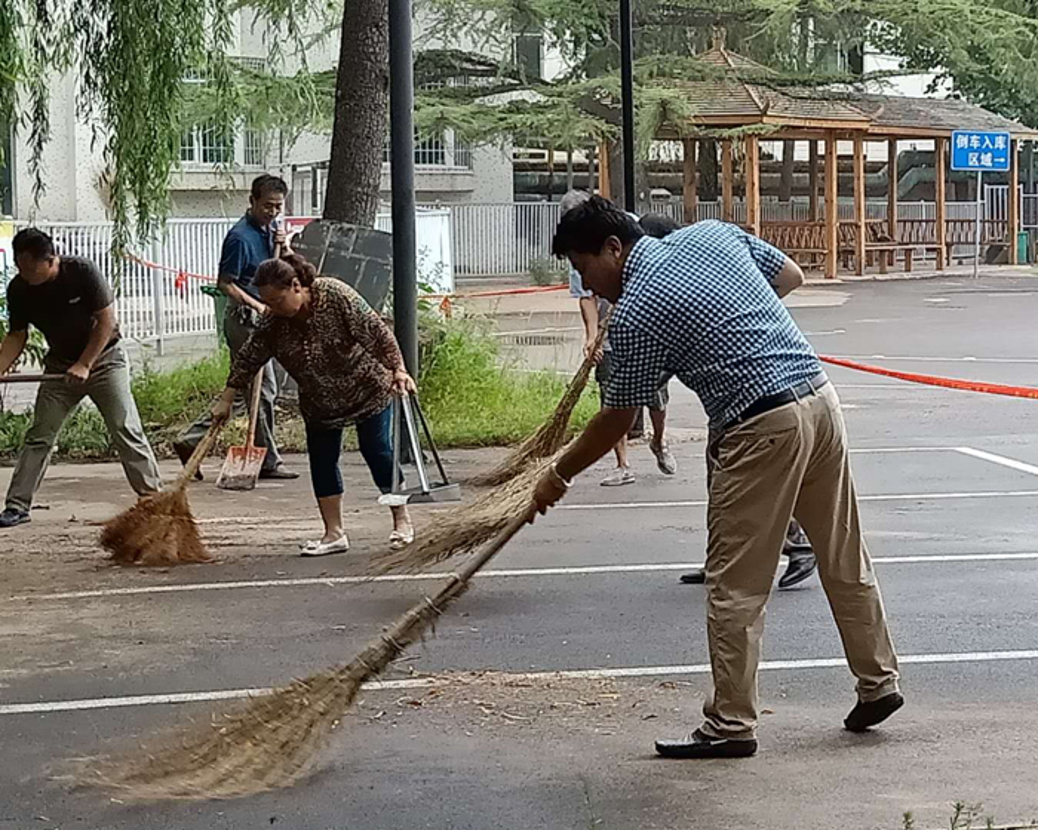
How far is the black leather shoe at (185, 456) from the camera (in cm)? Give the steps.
Edges: (182, 441), (194, 481)
True size across the line of sight ≈ 29.3 cm
Size in the image = sqrt((194 - 182)^2 + (481 - 441)^2) = 42 px
Focal length ≈ 1700 px
Depth = focal length * true size / size in the image = 1700 * 29.3 / 42 = 1186.0 cm
